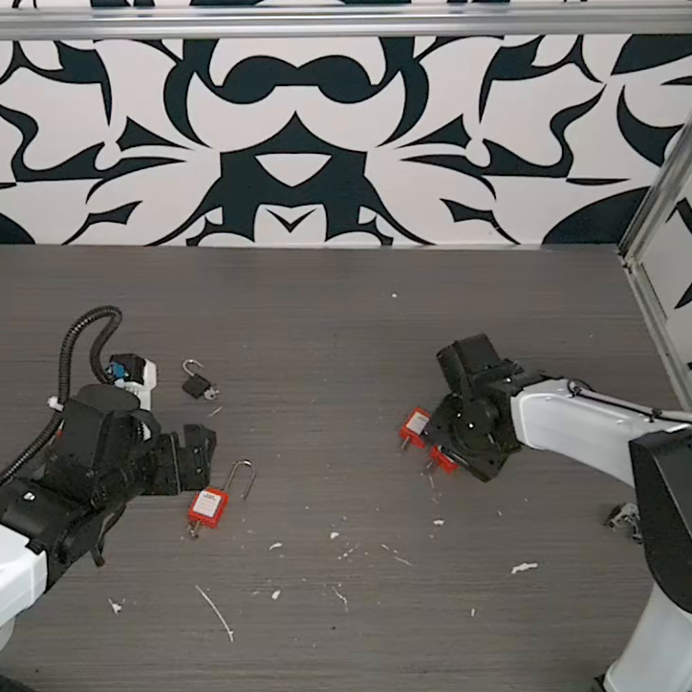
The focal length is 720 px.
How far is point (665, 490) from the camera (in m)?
0.505
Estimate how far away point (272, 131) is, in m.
1.114
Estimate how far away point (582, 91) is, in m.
1.075
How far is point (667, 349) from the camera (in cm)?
117.7
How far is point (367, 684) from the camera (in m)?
0.811
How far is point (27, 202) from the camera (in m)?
1.217
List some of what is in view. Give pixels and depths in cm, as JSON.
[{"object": "small black padlock", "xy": [196, 384], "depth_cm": 106.6}]
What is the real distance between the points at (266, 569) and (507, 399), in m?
0.375
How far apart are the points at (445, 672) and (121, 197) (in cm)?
83.8
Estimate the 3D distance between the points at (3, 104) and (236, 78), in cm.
35.1
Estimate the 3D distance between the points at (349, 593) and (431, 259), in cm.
62.9
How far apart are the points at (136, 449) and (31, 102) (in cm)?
61.2
